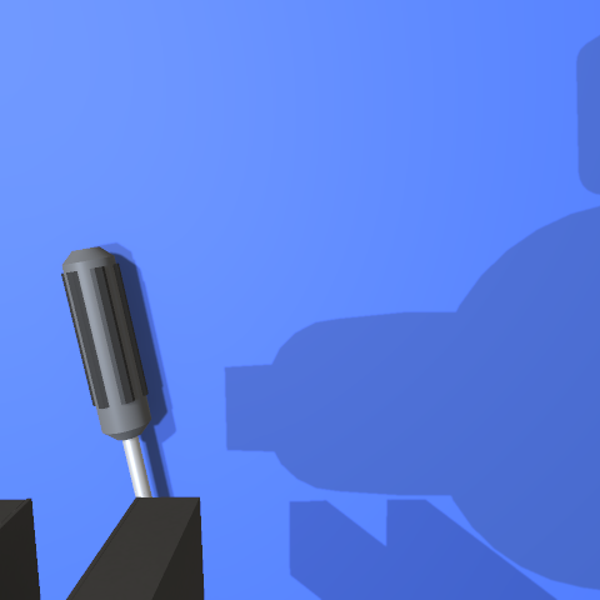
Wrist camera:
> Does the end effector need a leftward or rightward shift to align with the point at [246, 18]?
I'd say right.
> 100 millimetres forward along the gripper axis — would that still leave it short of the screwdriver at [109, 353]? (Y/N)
N
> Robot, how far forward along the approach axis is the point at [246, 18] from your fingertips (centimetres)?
Estimated 7.3 centimetres.
